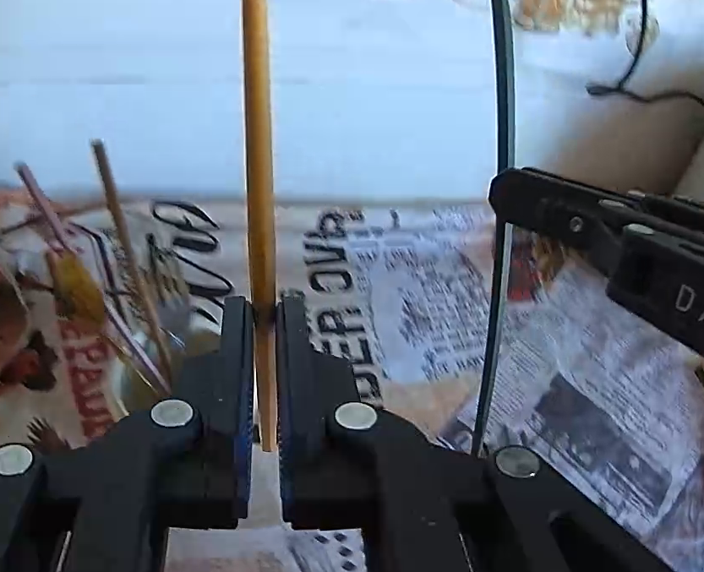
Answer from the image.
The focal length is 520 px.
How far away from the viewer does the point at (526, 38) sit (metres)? 0.393 m
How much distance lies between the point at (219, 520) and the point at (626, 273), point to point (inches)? 4.0 in
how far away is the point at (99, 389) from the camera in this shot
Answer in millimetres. 362 mm
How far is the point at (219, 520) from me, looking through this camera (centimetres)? 7.2 cm
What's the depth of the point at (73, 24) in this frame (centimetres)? 29.0 cm
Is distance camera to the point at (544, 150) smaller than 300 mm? no
